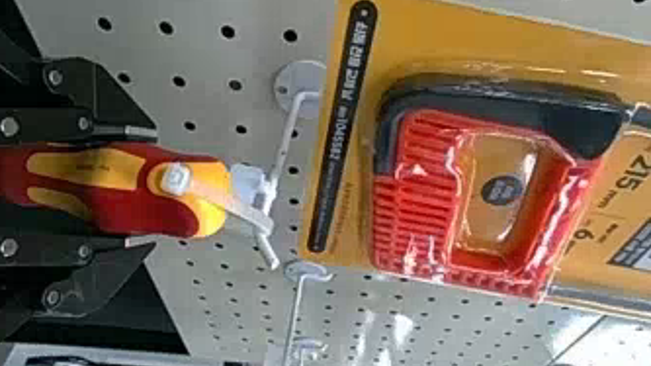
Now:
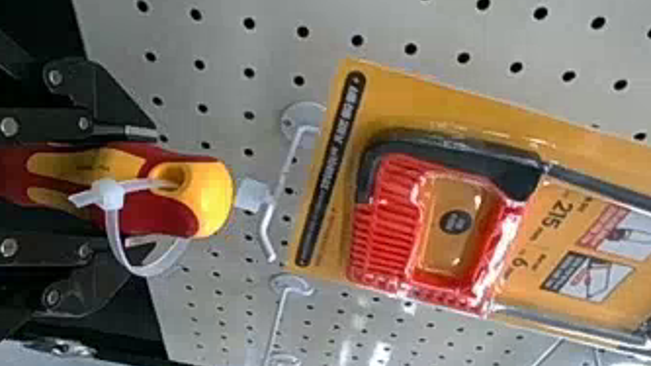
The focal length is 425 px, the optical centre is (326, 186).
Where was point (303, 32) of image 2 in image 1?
out of view
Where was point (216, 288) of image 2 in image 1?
[225, 280]
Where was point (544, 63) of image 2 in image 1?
out of view
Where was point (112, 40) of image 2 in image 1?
[54, 6]
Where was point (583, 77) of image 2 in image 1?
out of view
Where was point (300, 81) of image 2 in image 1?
[291, 36]
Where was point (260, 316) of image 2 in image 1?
[277, 304]
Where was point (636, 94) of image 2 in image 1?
out of view
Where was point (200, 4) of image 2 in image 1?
out of view
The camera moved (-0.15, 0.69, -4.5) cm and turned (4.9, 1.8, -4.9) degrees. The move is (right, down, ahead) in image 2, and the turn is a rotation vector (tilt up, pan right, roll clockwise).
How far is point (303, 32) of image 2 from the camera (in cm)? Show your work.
Match in image 1: out of view, so can't triangulate
Estimated depth ~ 22.9 cm
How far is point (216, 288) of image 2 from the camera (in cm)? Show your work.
Match in image 1: (225, 280)
Lens distortion: small
Without the rotation = (225, 280) rotated by (-4.9, -1.8, 4.9) degrees = (199, 310)
Disparity in y = 310 - 288 = 22 px
Pixels from centre = 310 - 186 = 124 px
Depth = (focal length * move down - pixels from centre * move ahead) / disparity = (425 * 0.69 - 124 * (-4.5)) / 22 = (293.25 - (-558)) / 22 = 851.25 / 22 = 38.7 cm
